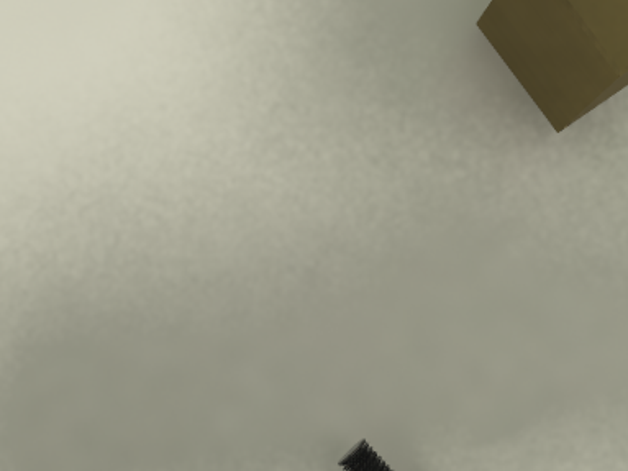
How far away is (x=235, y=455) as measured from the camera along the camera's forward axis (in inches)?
5.80

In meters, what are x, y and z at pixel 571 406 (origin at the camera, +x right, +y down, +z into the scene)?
(0.045, 0.030, 0.158)

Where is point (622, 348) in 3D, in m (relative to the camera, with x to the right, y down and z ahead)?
(0.056, 0.021, 0.163)

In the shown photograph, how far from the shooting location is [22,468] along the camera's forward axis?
0.142 metres

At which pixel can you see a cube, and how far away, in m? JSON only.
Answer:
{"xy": [594, 10], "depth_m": 0.150}

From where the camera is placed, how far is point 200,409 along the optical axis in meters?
0.148

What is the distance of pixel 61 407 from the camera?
0.477 feet

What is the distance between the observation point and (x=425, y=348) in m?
0.157

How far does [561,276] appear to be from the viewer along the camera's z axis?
165 millimetres

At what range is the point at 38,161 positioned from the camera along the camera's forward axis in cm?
15.5

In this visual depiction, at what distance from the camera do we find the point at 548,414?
157mm
